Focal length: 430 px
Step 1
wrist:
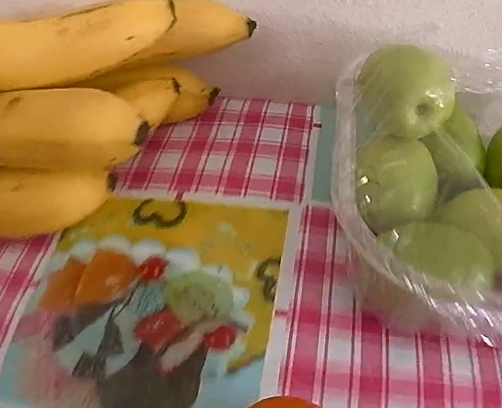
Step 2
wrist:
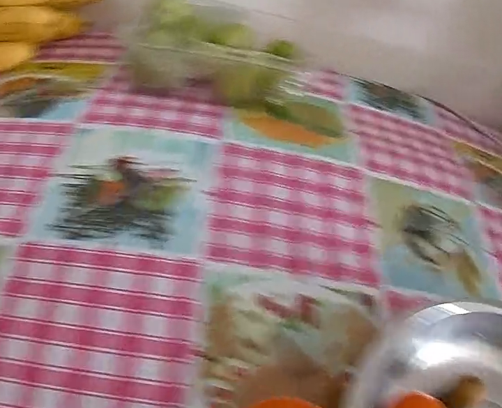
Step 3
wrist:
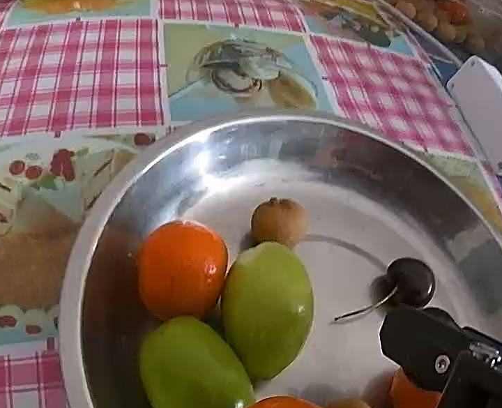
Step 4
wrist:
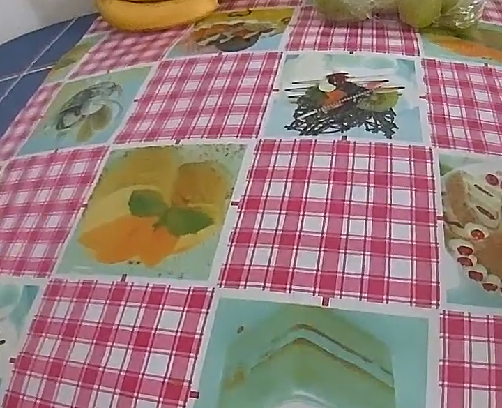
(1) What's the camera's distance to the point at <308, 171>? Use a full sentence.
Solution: The camera sees the point at <308, 171> at a depth of 28.3 centimetres.
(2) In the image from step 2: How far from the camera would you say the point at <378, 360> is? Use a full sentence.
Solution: The estimated depth of the point at <378, 360> from the camera is 20.6 centimetres.
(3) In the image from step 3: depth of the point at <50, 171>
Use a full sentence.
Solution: The photo places the point at <50, 171> at a depth of 20.8 centimetres.
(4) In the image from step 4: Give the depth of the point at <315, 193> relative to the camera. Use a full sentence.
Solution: The distance between the lens and the point at <315, 193> is 27.0 centimetres.
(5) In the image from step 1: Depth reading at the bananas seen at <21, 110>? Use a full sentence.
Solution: The range from the camera to the bananas seen at <21, 110> is 16.1 centimetres.
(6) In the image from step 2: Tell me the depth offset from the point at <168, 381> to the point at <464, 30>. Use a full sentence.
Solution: The depth of the point at <464, 30> exceeds that of the point at <168, 381> by 25.5 centimetres.
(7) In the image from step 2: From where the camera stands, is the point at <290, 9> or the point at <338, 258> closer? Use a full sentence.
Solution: Checking the point at <290, 9> against the point at <338, 258>, the one with less depth is the point at <338, 258>.
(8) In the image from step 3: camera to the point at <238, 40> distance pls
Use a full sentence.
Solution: The scene depth at the point at <238, 40> is 32.0 centimetres.
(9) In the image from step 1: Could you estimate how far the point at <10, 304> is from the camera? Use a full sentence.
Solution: The camera's distance to the point at <10, 304> comes out to 17.2 centimetres.
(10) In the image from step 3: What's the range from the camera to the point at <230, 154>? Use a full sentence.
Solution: The photo places the point at <230, 154> at a depth of 21.7 centimetres.
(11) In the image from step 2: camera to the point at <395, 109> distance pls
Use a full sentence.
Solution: The camera sees the point at <395, 109> at a depth of 47.7 centimetres.
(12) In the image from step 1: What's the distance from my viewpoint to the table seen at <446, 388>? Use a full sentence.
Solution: Looking through the camera, the table seen at <446, 388> is about 13.8 centimetres away.
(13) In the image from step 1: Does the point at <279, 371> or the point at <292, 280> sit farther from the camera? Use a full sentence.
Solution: Given the point at <279, 371> and the point at <292, 280>, the farther one from the lens is the point at <292, 280>.
